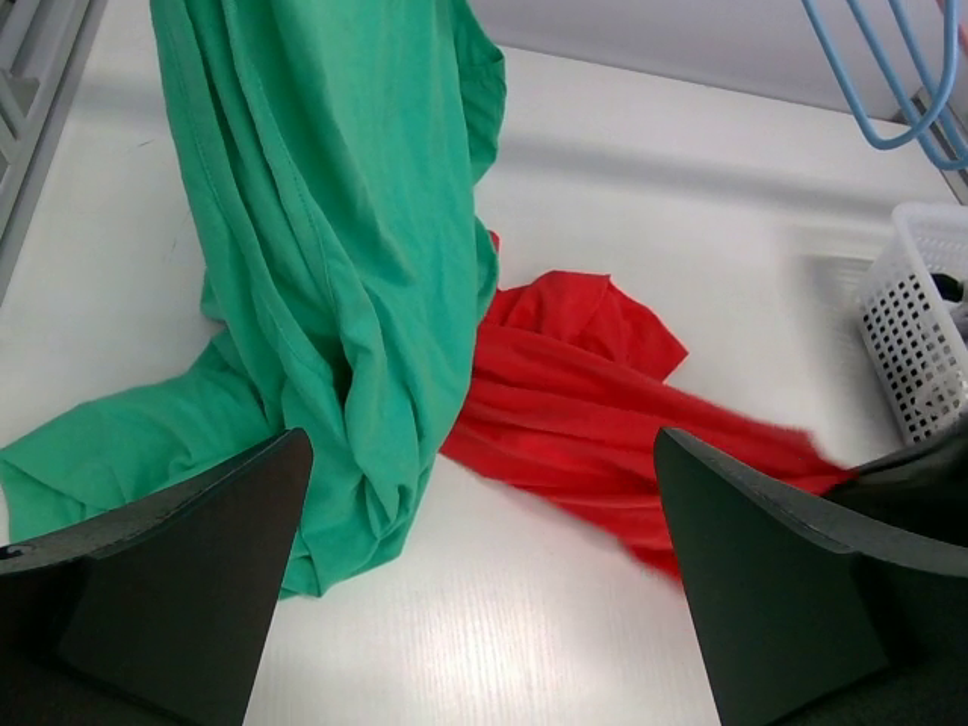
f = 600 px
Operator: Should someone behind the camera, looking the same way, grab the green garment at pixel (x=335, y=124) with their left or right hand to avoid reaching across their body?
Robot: left
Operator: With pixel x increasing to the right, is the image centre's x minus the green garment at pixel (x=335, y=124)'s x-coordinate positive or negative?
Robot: positive
